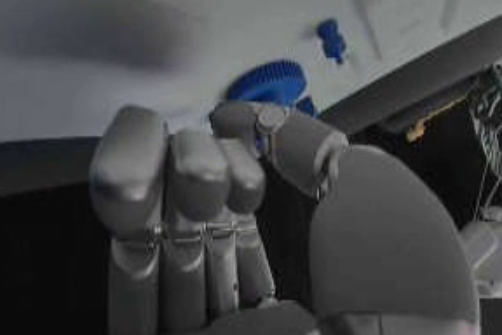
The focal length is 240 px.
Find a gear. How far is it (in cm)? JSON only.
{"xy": [271, 84], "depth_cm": 14.2}
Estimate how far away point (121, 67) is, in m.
0.09
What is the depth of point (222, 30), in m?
0.10
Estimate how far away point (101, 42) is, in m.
0.07
